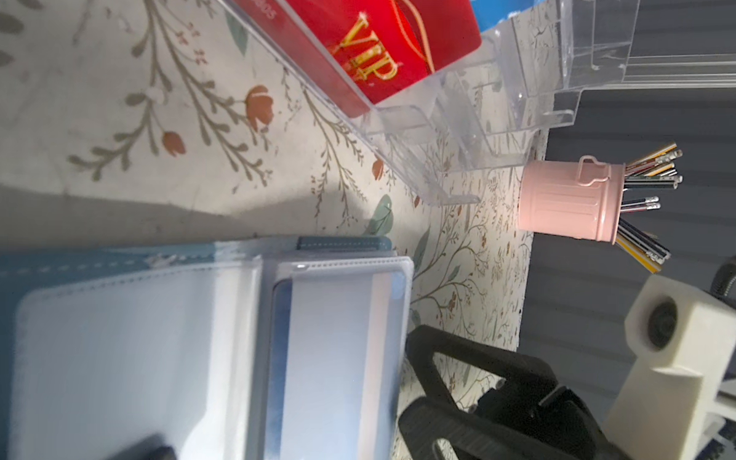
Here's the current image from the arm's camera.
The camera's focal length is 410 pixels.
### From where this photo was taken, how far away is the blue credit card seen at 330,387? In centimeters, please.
~13.3 cm.

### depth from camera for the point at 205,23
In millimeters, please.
~106 mm.

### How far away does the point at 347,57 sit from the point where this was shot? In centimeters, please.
~13.4 cm.

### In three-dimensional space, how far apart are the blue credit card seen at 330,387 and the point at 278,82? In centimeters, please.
~9.1 cm.

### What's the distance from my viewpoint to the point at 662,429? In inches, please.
~6.1 in.

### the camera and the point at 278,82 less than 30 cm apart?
Yes.

